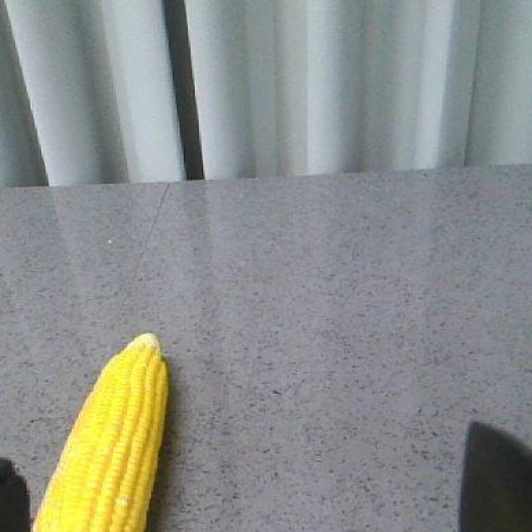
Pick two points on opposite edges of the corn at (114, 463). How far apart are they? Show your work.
True size ≈ 4.7 cm
Endpoints: (65, 447), (153, 476)
Size in the image = √((153 − 65)² + (476 − 447)²) = 93 px
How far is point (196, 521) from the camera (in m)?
0.357
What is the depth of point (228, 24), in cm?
67.3
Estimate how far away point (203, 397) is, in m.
0.441
